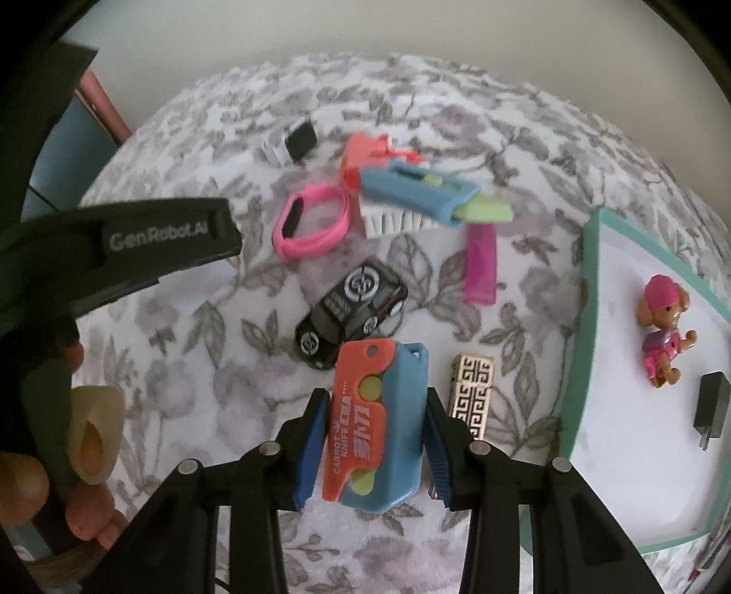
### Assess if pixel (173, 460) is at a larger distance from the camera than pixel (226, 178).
No

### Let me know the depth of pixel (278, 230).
17.6 cm

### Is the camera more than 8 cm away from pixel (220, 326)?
Yes

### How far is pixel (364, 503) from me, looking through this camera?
8.8 cm

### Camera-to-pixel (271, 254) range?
19.2 cm

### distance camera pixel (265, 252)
19.3 cm

